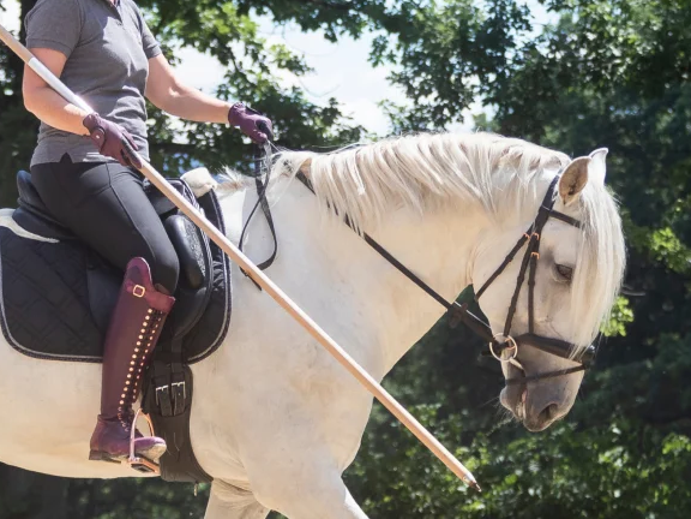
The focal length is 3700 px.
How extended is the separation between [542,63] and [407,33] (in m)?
1.57

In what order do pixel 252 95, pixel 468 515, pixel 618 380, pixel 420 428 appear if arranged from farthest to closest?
pixel 618 380
pixel 468 515
pixel 252 95
pixel 420 428

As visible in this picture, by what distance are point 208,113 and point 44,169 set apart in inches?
51.3

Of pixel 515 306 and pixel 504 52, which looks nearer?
pixel 515 306

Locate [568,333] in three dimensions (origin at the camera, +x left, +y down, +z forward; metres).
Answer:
(-0.81, 0.27, 13.57)

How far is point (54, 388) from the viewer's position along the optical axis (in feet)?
43.7

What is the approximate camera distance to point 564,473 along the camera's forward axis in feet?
155

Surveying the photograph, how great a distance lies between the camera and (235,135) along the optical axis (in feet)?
129

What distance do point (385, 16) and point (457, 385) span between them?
123 ft

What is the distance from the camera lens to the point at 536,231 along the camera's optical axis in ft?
44.4

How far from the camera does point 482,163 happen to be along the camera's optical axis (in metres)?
13.9

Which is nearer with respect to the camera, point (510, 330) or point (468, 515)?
point (510, 330)

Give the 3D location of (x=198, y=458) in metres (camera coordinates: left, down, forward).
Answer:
(0.54, 0.73, 13.61)

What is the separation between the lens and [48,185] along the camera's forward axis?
1345 centimetres

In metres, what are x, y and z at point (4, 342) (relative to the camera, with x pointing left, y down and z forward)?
(1.23, 0.30, 13.31)

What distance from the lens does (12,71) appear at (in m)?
41.3

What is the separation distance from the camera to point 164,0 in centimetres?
3899

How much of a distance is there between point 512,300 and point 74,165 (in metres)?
1.71

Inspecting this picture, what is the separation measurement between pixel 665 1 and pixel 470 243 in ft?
83.6

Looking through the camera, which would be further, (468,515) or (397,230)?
(468,515)

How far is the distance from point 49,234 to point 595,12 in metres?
26.9

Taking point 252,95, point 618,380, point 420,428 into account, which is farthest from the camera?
point 618,380

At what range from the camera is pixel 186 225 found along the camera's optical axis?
44.3 feet
